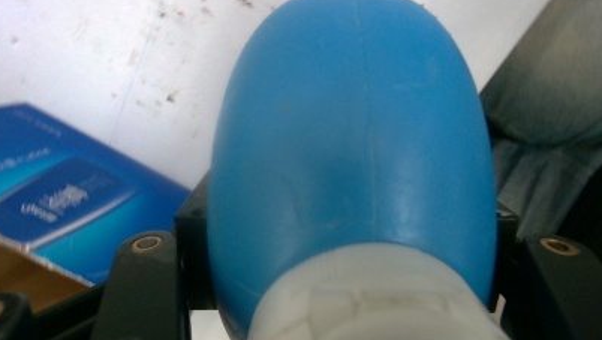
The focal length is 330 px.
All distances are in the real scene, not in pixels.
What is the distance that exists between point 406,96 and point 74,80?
0.36 m

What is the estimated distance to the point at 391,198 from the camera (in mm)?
64

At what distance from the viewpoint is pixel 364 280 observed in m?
0.05

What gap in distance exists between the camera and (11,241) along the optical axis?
0.634 feet

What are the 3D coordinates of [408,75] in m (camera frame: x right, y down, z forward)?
(0.023, -0.020, 0.070)

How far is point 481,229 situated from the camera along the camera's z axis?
2.72 inches

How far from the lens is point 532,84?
40.9 centimetres

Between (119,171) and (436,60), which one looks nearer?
(436,60)

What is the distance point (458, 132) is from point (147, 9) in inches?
12.43

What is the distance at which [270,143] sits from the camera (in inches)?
2.75

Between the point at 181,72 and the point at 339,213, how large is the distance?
0.965 ft

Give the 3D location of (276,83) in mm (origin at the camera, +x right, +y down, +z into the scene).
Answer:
(-6, -19, 72)

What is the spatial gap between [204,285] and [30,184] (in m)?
0.24

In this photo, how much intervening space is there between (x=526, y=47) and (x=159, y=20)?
1.312ft

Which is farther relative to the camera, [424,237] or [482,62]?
[482,62]

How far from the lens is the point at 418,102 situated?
69 mm

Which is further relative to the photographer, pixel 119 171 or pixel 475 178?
pixel 119 171

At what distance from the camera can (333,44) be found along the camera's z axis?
7.3 centimetres

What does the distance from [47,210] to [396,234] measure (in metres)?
0.26

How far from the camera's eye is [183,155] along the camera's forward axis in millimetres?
340

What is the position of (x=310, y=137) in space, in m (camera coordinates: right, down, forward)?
(0.002, -0.007, 0.068)
